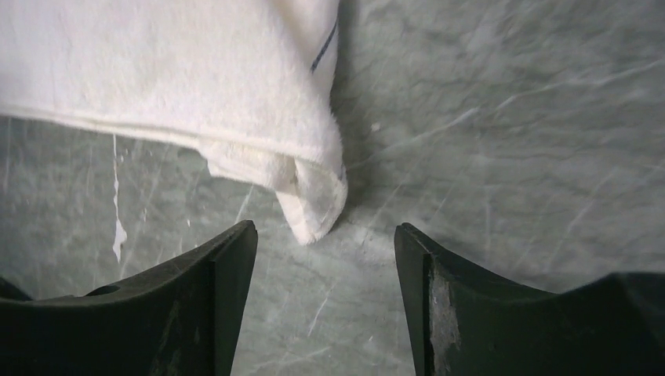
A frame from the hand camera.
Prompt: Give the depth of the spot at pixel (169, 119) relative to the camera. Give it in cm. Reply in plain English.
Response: The spot at pixel (169, 119) appears at a camera distance of 21.6cm.

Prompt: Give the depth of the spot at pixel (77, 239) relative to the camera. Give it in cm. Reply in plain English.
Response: The spot at pixel (77, 239) appears at a camera distance of 31.4cm.

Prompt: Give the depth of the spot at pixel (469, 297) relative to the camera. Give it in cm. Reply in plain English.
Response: The spot at pixel (469, 297) appears at a camera distance of 6.4cm.

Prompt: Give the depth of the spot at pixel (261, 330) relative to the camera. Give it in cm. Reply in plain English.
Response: The spot at pixel (261, 330) appears at a camera distance of 22.5cm.

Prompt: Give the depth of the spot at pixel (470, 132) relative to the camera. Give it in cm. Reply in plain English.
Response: The spot at pixel (470, 132) appears at a camera distance of 14.9cm.

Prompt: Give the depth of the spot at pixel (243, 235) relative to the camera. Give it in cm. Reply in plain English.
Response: The spot at pixel (243, 235) appears at a camera distance of 12.5cm.

